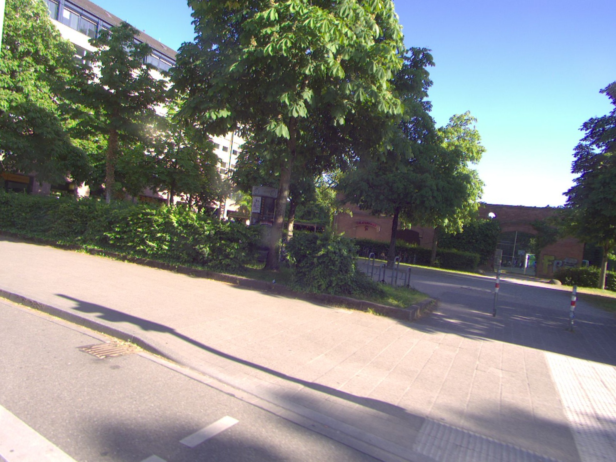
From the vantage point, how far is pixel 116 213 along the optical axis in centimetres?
1187

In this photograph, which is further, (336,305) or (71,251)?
(71,251)

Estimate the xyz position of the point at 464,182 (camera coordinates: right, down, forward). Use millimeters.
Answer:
(7463, -2228, 18068)

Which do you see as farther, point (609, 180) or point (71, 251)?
point (609, 180)

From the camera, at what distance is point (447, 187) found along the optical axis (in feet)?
59.7

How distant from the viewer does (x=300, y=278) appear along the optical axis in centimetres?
861

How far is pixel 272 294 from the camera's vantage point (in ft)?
27.6

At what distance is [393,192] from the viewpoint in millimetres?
18666

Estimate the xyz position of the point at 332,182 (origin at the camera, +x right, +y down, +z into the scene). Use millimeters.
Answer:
(2132, -4099, 33466)

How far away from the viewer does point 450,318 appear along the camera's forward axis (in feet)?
26.3

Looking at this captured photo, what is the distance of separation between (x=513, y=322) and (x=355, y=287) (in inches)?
137

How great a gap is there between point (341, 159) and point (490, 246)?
2779 centimetres

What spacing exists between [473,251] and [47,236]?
3412cm

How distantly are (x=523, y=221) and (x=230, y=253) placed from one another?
3343 cm

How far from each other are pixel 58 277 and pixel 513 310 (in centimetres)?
1046

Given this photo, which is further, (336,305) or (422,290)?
(422,290)

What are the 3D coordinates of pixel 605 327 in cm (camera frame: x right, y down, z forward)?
(682, 211, 850)

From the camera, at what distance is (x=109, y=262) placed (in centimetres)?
1063

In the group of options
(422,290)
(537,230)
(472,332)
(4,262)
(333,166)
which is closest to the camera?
(472,332)

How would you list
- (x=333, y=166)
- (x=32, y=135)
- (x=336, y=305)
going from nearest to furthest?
1. (x=336, y=305)
2. (x=333, y=166)
3. (x=32, y=135)

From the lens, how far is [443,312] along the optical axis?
27.9ft

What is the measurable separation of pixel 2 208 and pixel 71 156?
4155mm

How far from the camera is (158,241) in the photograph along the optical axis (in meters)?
10.6
